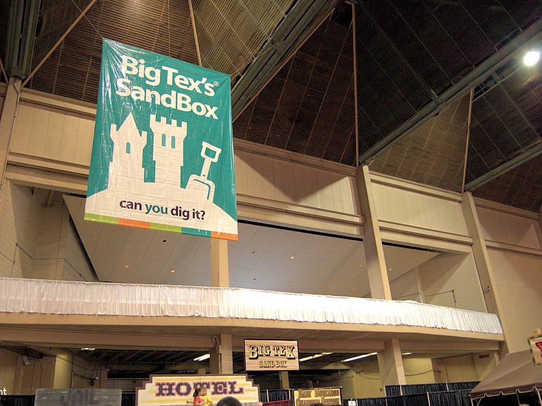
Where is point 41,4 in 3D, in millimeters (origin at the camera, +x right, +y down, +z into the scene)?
(-7915, -6860, 15070)

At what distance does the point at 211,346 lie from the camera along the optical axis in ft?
57.0

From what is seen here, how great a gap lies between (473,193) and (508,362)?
48.7 ft

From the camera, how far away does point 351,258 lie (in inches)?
1071

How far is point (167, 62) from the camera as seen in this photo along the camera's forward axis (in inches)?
473

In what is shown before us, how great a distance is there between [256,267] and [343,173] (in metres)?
7.67

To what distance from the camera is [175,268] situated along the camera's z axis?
24989mm

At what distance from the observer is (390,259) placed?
2718 centimetres

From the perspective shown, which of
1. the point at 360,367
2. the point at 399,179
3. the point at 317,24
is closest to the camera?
the point at 317,24

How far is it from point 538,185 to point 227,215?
25.8m

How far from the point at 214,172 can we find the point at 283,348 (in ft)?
30.2

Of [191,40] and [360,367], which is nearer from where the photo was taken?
[191,40]

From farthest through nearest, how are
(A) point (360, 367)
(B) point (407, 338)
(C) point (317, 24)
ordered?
(A) point (360, 367) > (B) point (407, 338) > (C) point (317, 24)

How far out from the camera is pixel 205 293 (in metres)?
16.1

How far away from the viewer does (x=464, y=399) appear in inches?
653

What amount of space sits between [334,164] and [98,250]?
1321cm

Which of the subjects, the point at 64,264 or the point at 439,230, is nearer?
the point at 64,264

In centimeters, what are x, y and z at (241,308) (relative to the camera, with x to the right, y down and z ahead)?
(-111, 393, 1640)

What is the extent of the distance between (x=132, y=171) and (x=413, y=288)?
22765 mm

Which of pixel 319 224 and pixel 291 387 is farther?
pixel 291 387

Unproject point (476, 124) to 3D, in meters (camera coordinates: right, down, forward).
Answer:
(11.78, -4.49, 25.33)

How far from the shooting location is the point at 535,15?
54.6 ft

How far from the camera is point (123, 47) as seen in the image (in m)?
11.7
